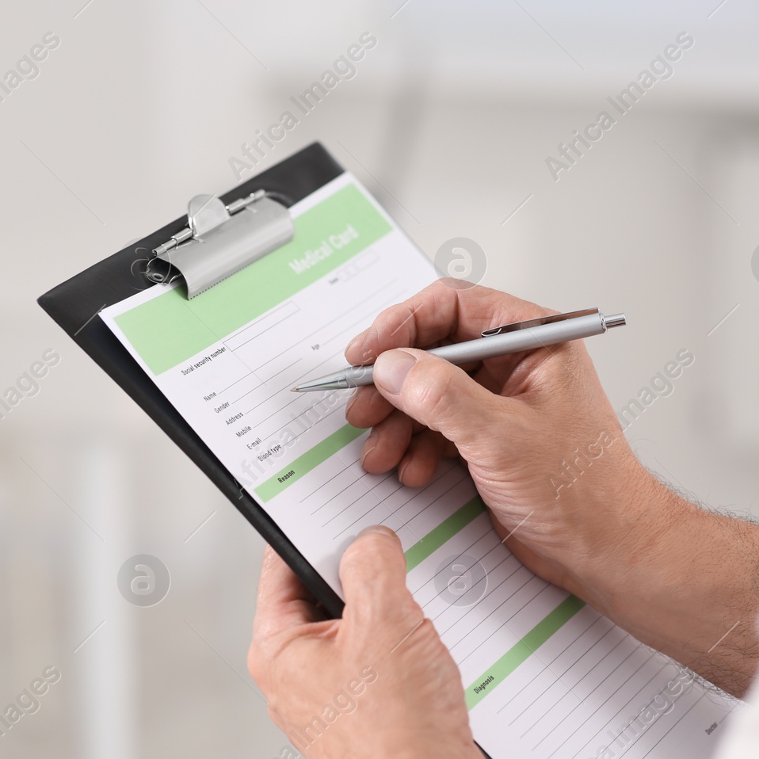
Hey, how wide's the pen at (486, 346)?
Roughly 0.4 inches.

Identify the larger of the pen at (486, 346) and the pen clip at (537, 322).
The pen.

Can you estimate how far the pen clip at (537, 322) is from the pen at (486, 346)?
Roughly 1.0 inches.

